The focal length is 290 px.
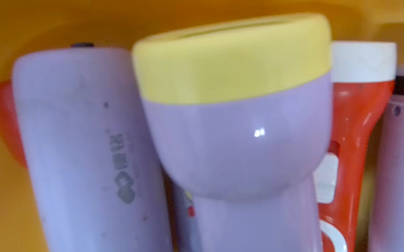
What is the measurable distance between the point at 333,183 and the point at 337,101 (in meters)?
0.03

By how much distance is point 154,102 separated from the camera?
6.8cm

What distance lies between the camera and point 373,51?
7.9cm

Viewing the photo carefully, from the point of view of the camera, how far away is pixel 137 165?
3.69 inches

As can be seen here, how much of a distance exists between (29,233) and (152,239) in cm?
9.2

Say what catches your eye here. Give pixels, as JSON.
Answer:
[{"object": "lilac flashlight", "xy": [237, 137]}]

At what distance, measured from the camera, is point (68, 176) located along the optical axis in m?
0.09

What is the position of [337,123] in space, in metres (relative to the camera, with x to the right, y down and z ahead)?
(0.044, -0.001, 0.089)

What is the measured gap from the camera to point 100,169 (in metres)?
0.09

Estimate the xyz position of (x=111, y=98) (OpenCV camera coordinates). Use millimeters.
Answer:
(-25, -7, 90)

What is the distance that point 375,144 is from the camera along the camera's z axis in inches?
4.32

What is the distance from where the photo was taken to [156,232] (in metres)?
0.10

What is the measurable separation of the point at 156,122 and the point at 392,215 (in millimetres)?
90

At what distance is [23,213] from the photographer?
0.16m

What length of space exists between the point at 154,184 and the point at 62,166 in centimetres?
2.5
